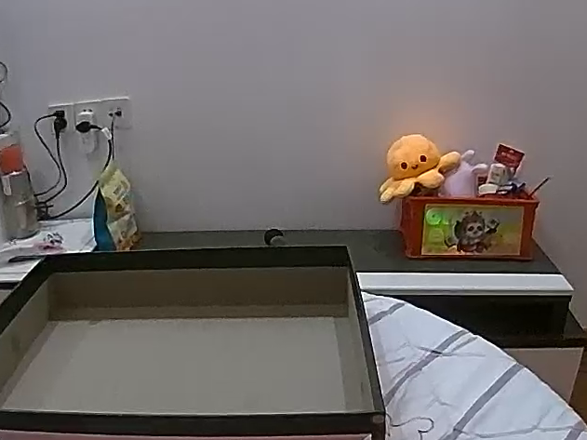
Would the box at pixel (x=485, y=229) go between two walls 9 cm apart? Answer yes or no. no
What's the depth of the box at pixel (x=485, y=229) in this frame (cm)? 134 cm or so.
